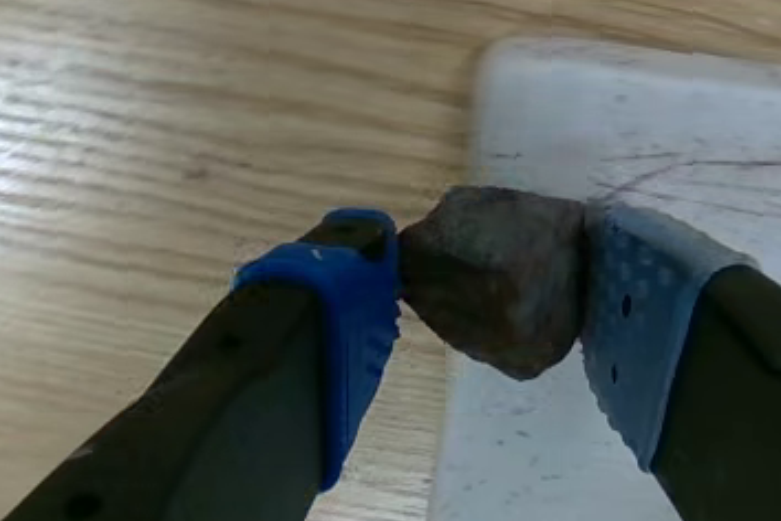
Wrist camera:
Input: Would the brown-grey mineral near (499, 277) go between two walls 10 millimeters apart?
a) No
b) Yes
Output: a
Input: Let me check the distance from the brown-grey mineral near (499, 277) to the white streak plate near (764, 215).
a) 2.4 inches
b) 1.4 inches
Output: b
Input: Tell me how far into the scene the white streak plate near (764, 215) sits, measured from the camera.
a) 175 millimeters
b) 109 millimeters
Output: b
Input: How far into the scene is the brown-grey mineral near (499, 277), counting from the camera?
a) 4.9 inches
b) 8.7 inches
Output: a
